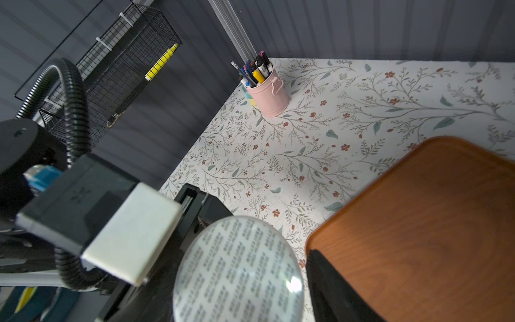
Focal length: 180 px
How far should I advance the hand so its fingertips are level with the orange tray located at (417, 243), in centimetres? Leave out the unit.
12.1
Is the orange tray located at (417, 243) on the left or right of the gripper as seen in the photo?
right
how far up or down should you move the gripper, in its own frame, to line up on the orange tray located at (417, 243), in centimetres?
down by 13.1
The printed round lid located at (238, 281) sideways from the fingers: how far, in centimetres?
left by 0.5
